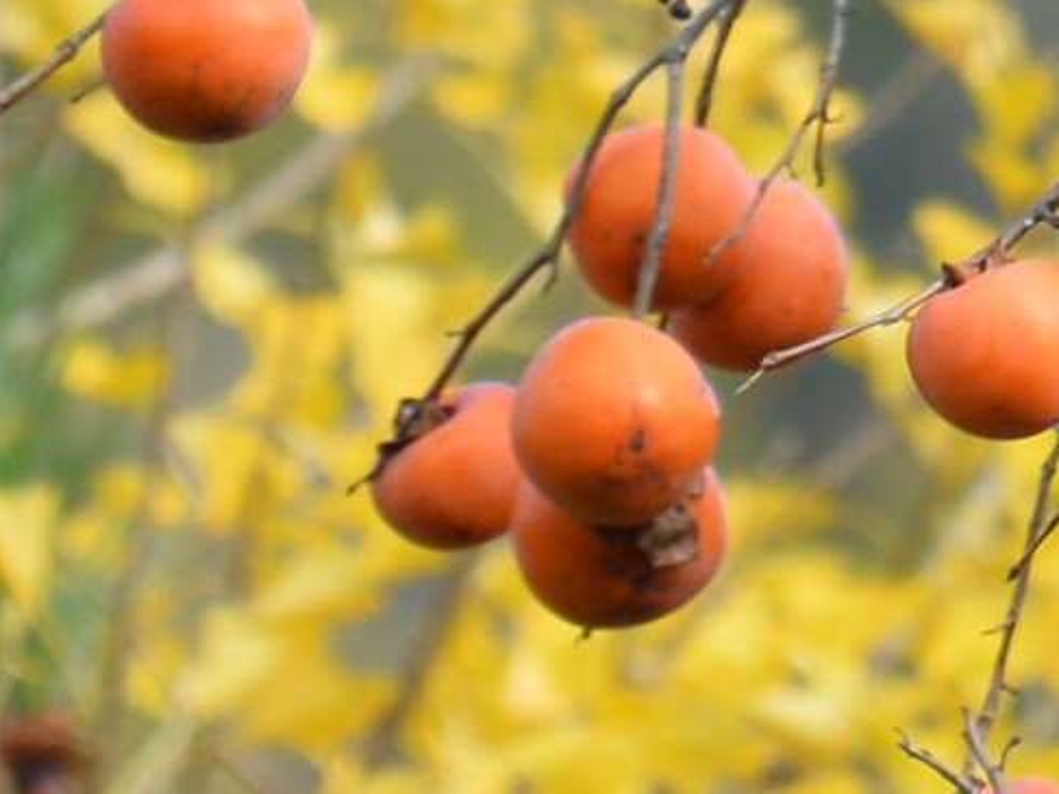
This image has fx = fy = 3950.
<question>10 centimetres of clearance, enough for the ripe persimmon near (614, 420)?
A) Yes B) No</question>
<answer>A</answer>
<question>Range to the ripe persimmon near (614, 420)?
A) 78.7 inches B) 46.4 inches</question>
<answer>B</answer>
